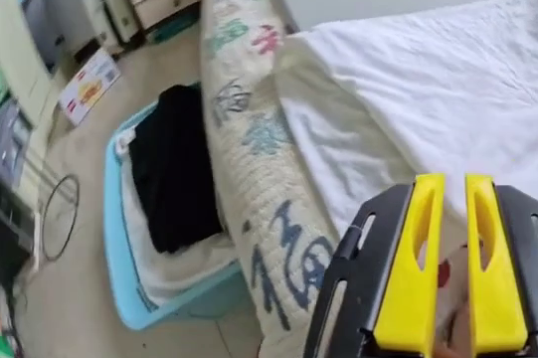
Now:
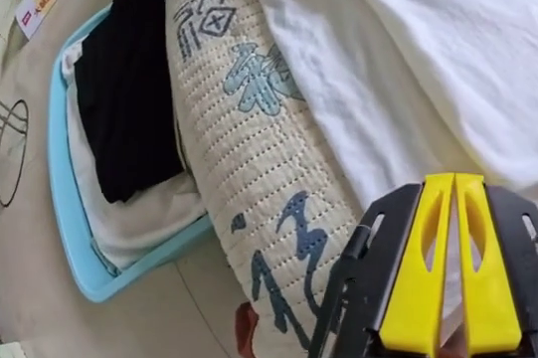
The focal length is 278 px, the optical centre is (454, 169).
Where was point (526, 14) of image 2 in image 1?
[459, 58]
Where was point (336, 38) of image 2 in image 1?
[319, 106]
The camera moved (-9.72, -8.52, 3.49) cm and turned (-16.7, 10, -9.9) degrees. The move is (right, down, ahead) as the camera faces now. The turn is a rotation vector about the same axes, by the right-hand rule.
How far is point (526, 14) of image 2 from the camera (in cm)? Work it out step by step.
In image 1: (459, 58)
Lens distortion: too large to triangulate
Depth: about 27.7 cm
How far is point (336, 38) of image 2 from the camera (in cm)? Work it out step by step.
In image 1: (319, 106)
Lens distortion: too large to triangulate
Depth: about 22.5 cm
